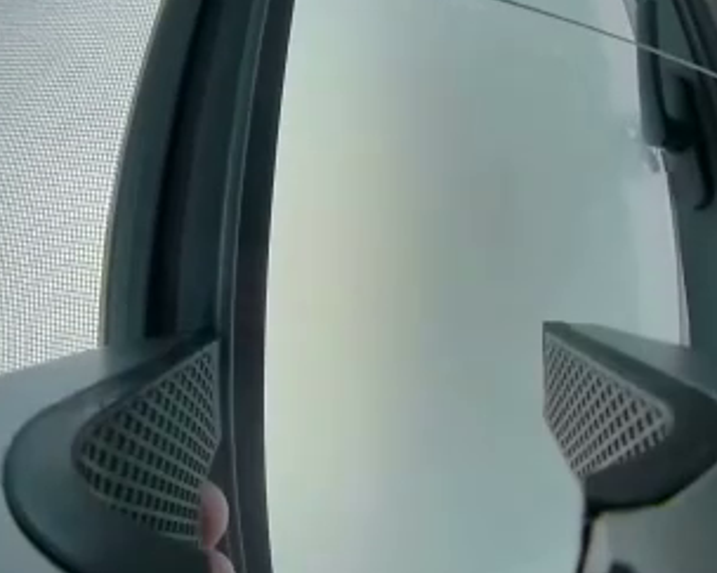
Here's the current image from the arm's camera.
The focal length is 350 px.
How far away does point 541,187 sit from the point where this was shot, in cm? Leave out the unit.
21.1

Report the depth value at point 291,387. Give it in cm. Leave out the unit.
18.3

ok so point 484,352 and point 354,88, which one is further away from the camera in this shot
point 484,352

